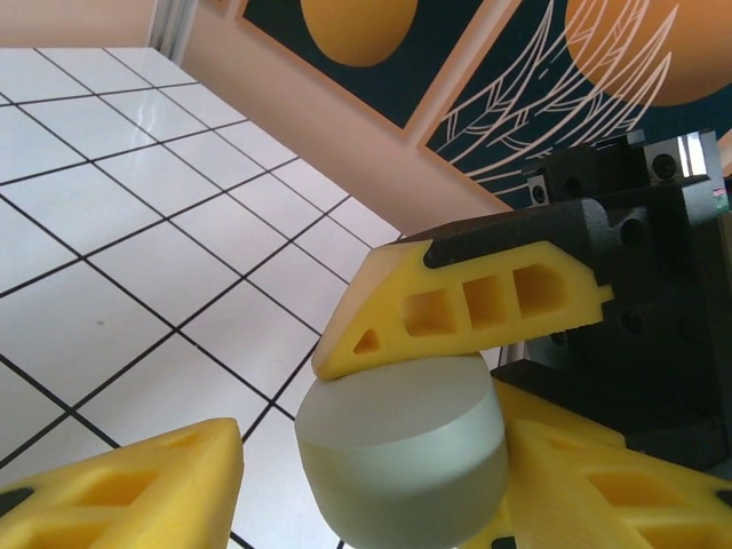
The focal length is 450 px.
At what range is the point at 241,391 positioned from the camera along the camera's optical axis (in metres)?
0.36

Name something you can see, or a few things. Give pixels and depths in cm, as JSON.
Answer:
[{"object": "charging case", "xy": [400, 440], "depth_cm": 7.1}]

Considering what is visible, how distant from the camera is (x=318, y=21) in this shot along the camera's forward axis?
66.7 centimetres

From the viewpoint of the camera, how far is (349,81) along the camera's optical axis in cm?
69.1

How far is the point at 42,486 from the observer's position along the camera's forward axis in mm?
64

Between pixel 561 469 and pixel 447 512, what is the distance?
0.064 ft

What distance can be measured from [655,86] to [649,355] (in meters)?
0.60

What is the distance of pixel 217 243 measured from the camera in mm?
473

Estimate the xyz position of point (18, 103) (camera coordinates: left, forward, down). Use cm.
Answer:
(36.1, 46.9, -18.2)

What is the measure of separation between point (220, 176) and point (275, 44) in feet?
0.93

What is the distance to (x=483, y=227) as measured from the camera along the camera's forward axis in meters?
0.09

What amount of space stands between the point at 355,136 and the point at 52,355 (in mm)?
539

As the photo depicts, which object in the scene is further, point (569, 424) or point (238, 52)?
point (238, 52)

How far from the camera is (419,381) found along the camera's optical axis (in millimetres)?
88

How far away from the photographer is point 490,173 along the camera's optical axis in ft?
2.23

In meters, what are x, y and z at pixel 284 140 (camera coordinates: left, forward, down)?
(0.135, 0.764, -0.232)

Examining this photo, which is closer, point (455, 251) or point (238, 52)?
point (455, 251)

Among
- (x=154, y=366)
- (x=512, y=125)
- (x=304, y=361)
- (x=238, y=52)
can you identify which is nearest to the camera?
(x=154, y=366)
